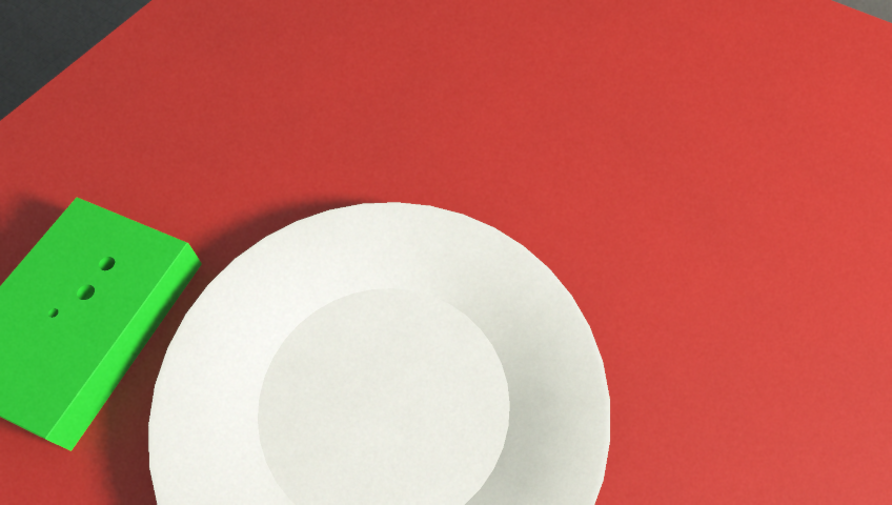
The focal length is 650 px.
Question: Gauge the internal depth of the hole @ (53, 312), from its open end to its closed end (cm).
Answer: 0.4

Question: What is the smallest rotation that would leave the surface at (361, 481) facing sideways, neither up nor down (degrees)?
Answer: 90

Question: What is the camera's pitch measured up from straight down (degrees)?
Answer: 29

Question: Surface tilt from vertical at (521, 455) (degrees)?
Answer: 70

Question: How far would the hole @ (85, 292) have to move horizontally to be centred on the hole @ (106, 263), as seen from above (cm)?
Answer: 1.8

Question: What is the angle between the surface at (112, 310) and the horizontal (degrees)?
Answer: 0

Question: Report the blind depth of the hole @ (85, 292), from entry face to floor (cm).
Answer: 0.8

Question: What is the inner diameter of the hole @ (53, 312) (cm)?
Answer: 0.5

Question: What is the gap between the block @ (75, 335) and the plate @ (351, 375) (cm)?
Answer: 1.9

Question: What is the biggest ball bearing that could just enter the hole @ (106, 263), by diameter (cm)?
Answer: 0.8

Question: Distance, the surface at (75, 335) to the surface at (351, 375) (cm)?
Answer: 13.6

